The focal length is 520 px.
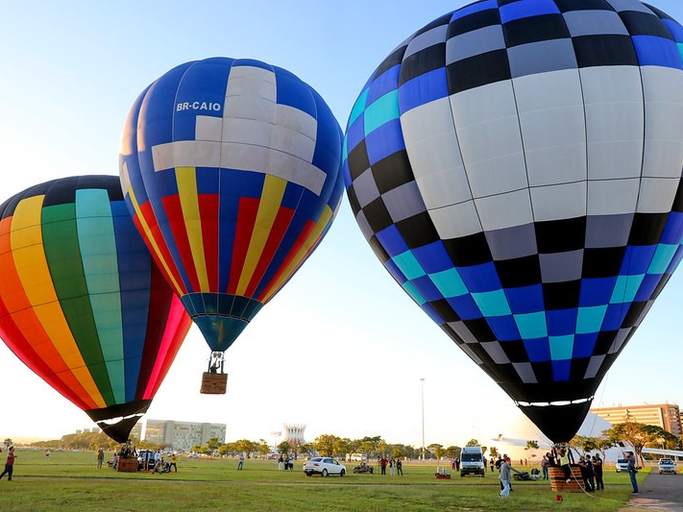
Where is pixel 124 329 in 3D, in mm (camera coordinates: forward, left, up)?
(16465, 6873, -2311)

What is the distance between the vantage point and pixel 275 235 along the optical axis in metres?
14.8

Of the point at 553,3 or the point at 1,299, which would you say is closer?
the point at 553,3

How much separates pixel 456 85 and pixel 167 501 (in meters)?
9.97

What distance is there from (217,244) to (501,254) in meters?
7.69

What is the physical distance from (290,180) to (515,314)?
303 inches

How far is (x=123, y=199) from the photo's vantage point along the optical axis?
17.3 m

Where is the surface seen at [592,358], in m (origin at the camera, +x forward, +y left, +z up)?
(9.62, -4.71, -1.93)

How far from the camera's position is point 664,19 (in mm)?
10688

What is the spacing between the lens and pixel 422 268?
11.0m

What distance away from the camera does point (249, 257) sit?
1431cm

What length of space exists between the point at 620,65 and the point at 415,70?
12.9ft

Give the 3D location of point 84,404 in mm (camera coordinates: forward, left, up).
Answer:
(16879, 8345, -4828)

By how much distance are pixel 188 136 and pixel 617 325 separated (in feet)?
37.1

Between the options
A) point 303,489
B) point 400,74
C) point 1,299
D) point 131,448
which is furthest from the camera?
point 131,448

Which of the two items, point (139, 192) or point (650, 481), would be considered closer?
point (139, 192)

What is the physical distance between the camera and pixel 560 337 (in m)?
9.51

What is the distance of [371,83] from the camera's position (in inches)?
488

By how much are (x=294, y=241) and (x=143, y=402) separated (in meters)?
7.52

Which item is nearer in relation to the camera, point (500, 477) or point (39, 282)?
point (500, 477)

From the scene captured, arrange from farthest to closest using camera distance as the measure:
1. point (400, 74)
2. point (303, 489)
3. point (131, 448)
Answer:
point (131, 448) > point (303, 489) > point (400, 74)

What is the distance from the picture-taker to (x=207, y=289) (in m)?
14.0

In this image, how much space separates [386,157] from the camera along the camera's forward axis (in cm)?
1116
